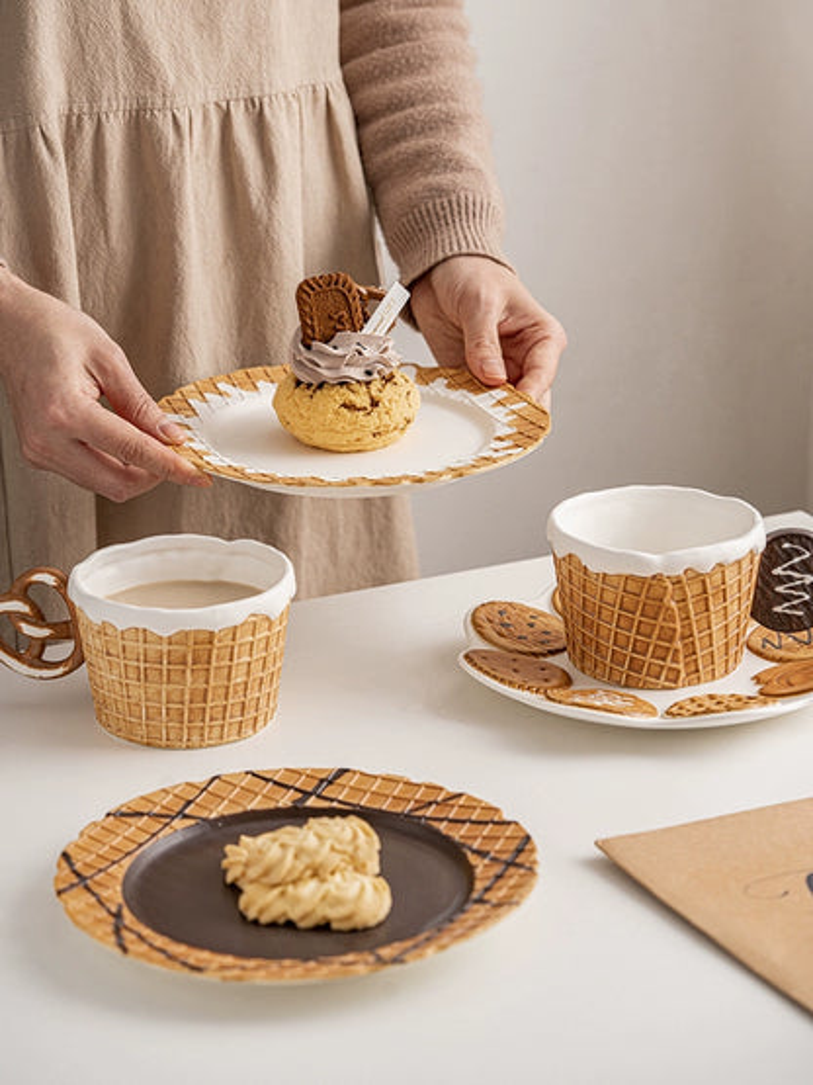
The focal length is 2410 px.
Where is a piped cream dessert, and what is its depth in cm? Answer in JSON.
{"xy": [342, 374], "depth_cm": 125.0}
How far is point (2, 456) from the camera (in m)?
1.45
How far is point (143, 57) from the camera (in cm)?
138.7
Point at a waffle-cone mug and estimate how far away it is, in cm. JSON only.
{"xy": [655, 583], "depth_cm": 110.5}
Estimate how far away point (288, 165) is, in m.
1.45
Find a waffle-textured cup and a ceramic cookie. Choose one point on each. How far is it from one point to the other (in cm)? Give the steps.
Waffle-textured cup: pixel (184, 644), depth ≈ 107.9 cm
Ceramic cookie: pixel (604, 700), depth ≈ 110.8 cm
Difference in the image plane ≈ 19.2 cm
Depth difference = 110.8 − 107.9 = 2.9 cm
Straight-line distance = √(difference in the image plane² + depth difference²) = √(19.2² + 2.9²) = 19.4 cm
